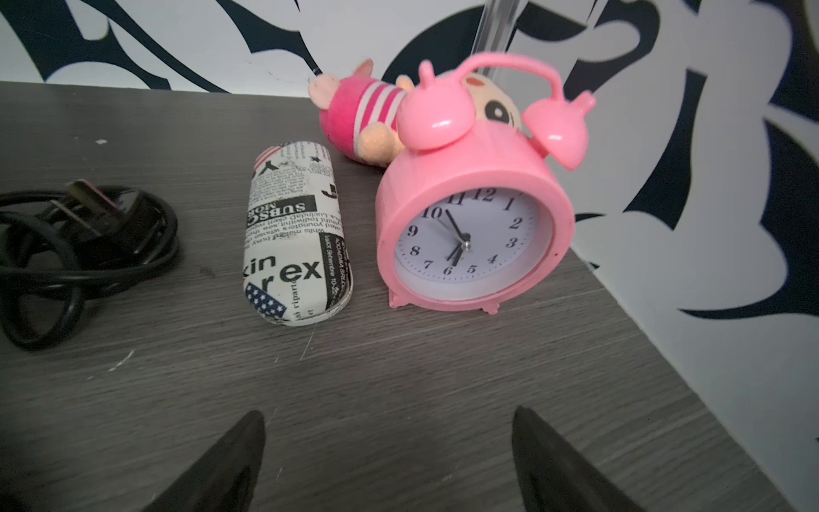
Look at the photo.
Which would a tape measure from the camera show a smaller reading for, the pink alarm clock or the plush toy? the pink alarm clock
Suppose someone insists the plush toy is not farther from the camera than the pink alarm clock. Are they wrong or right? wrong
